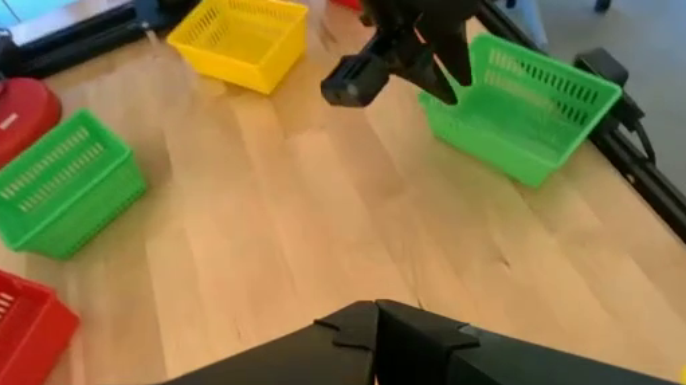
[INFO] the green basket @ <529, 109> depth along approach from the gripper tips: 16 in
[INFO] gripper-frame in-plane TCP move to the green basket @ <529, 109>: right 8 in / up 1 in
